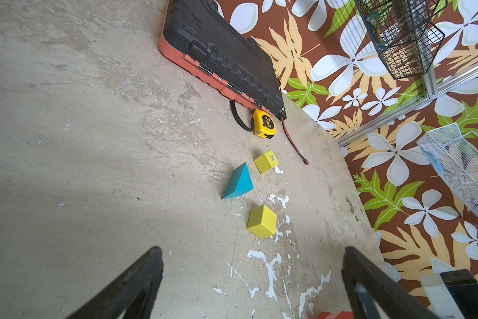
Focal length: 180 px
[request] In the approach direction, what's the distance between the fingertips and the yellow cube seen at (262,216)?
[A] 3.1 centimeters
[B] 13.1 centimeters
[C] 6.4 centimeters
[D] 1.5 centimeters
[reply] B
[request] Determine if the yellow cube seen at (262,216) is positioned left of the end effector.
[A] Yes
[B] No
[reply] B
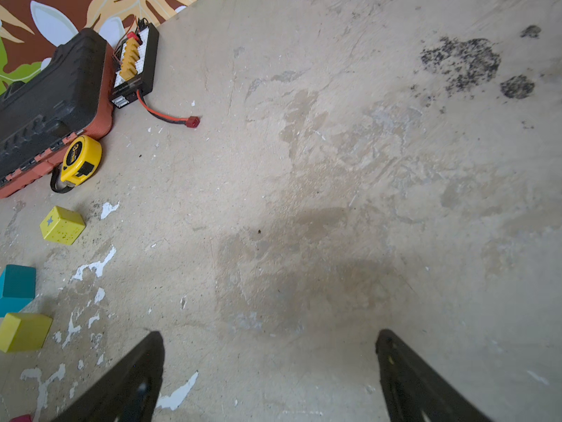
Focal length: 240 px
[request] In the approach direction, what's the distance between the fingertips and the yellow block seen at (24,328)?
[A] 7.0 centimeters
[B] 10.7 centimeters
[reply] B
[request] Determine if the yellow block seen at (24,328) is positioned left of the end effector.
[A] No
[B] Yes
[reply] B
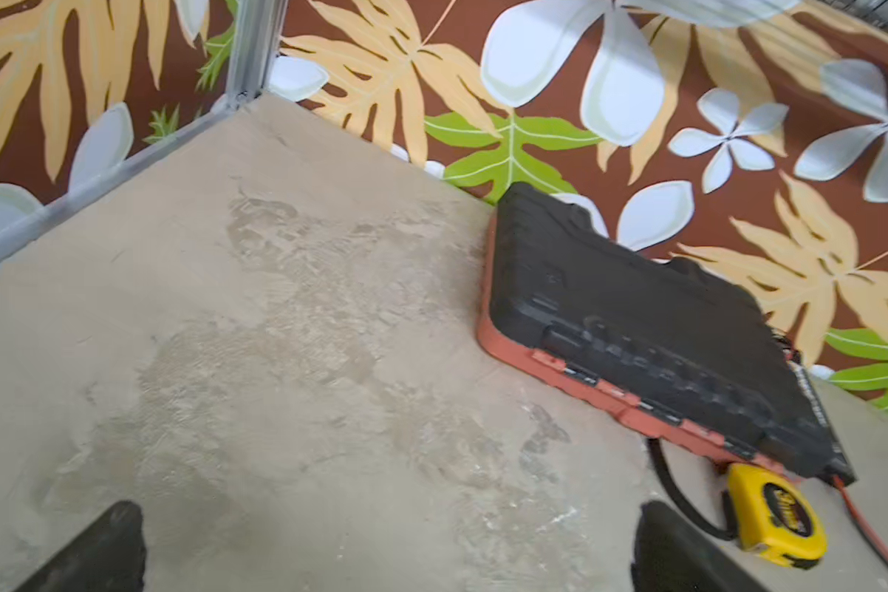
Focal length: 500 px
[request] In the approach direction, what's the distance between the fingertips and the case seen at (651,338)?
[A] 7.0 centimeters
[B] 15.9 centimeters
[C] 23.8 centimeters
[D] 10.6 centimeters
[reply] C
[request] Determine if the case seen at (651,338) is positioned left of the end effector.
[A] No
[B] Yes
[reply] A
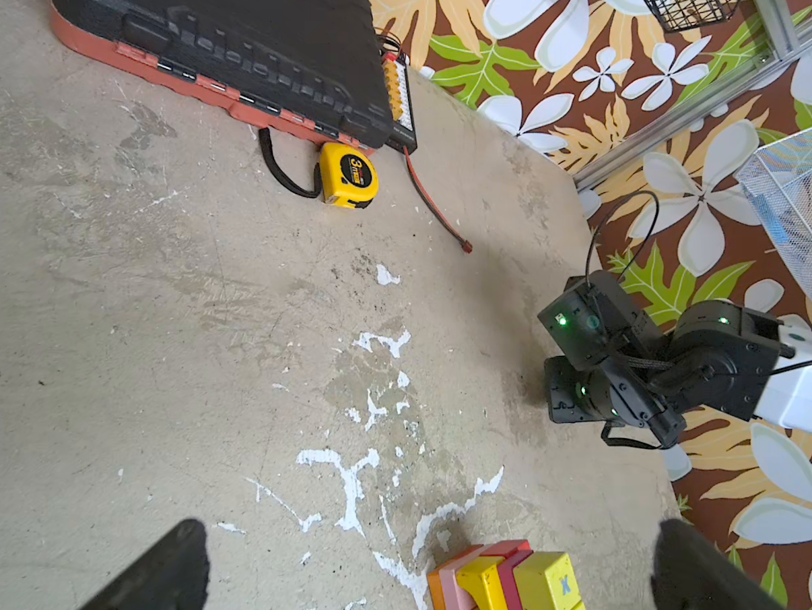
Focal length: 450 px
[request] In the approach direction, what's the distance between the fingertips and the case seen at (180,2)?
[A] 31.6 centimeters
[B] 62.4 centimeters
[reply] A
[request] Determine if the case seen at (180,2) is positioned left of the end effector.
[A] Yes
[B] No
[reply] A
